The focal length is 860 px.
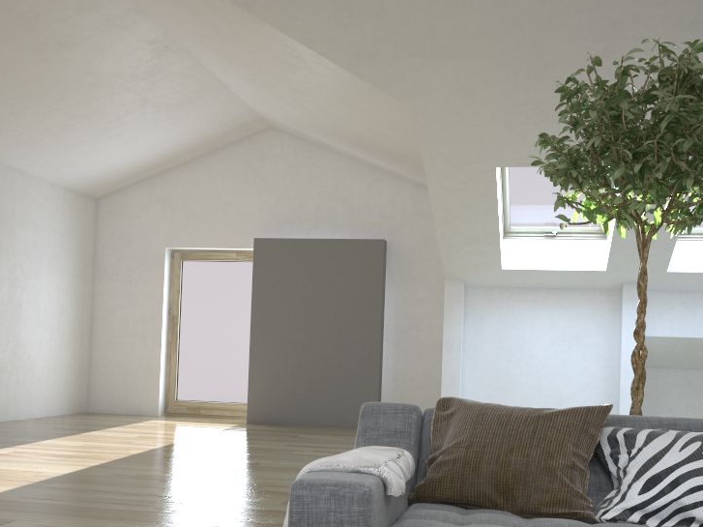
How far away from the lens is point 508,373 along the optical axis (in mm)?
9153

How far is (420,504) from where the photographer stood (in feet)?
8.17

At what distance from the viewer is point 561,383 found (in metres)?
9.02

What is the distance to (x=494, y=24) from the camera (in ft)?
19.2

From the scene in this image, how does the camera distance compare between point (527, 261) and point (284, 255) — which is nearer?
point (527, 261)

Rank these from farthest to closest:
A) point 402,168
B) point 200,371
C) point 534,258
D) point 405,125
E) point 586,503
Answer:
point 200,371
point 402,168
point 534,258
point 405,125
point 586,503

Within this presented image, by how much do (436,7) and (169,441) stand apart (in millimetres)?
4505

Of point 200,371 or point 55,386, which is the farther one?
point 200,371

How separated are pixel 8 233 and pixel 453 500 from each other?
321 inches

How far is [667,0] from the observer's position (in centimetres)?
550

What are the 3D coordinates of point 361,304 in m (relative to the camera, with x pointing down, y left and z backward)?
(0.48, -0.12, -10.13)

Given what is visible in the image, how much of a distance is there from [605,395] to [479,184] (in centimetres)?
292

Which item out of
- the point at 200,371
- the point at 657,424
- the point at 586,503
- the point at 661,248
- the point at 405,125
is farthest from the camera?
the point at 200,371

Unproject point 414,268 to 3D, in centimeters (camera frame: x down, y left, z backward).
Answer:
(6, -76, -1036)

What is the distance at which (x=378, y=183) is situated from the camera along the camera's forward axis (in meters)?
10.6

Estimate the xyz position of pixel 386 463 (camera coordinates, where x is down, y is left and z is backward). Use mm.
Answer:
(510, -89, -2152)

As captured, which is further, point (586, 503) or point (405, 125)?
point (405, 125)

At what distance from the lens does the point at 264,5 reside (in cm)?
597

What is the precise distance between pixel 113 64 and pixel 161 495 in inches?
185

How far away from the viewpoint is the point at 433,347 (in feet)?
33.5

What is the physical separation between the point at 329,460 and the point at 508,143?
5.22 metres

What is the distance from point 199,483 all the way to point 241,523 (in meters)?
1.34

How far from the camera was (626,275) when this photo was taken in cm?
871
